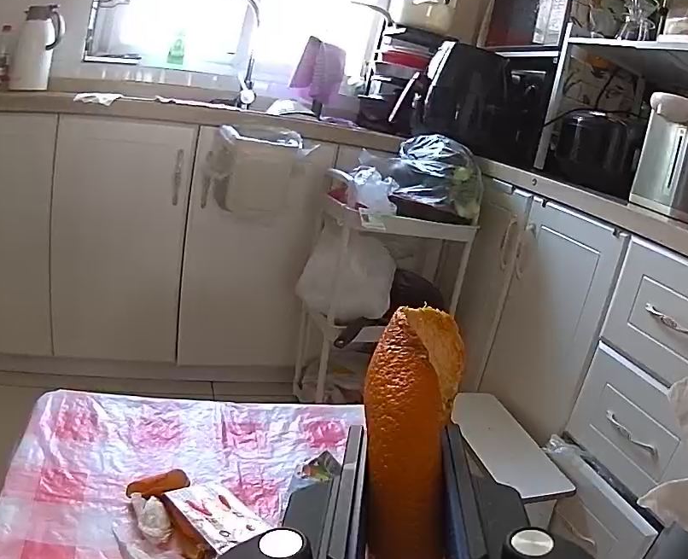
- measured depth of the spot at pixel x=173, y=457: 58 centimeters
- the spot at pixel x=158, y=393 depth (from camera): 142 centimeters
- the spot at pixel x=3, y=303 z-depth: 125 centimeters
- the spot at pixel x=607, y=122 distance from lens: 122 centimeters
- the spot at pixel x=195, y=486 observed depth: 54 centimeters
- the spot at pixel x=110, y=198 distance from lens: 125 centimeters
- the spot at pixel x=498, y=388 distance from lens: 125 centimeters
